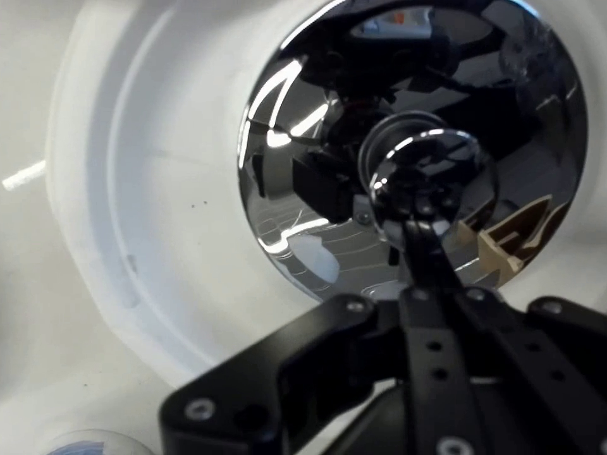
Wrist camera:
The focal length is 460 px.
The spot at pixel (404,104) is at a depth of 16 centimetres.
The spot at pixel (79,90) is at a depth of 15 centimetres.
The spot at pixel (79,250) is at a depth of 17 centimetres.
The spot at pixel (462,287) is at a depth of 13 centimetres.
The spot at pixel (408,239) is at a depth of 17 centimetres.
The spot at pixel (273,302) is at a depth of 20 centimetres.
